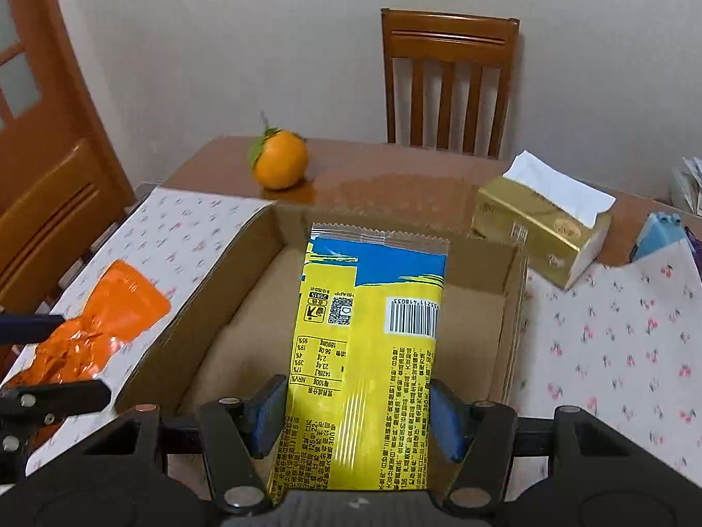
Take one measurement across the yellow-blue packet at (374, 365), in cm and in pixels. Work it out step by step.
Actual span ≈ 5.3 cm
Edge pixels: (290, 358), (432, 371)
Span in pixels = √((432 − 290)² + (371 − 358)²) = 143 px
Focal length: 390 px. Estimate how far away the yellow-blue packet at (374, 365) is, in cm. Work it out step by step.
Distance from the camera = focal length × actual span ÷ span in pixels = 390 × 5.3 ÷ 143 = 14.5 cm
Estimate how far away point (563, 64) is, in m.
0.83
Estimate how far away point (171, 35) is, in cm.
113.3
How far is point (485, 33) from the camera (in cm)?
81.2
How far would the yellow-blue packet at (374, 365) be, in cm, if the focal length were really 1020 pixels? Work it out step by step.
Distance from the camera = focal length × actual span ÷ span in pixels = 1020 × 5.3 ÷ 143 = 37.8 cm
